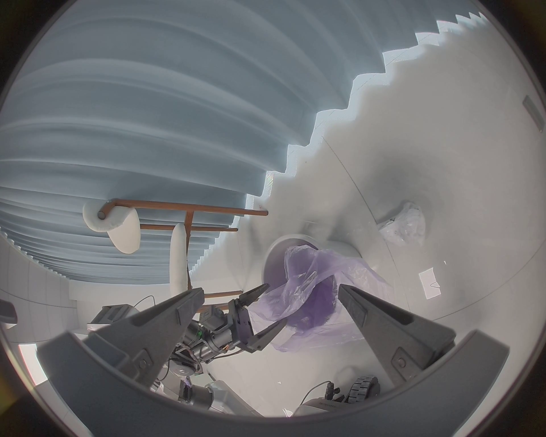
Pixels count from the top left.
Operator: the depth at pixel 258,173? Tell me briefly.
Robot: About 737 millimetres.
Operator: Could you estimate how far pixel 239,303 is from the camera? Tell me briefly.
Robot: Roughly 277 millimetres.
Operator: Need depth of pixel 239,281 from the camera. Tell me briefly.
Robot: Roughly 968 millimetres.
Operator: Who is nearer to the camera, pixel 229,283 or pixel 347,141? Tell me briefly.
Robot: Pixel 347,141 is nearer the lens.
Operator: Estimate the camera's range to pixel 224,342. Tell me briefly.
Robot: Looks like 237 millimetres.
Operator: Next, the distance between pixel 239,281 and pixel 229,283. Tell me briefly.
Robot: Around 190 millimetres.
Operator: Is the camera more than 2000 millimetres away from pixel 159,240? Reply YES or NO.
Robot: NO
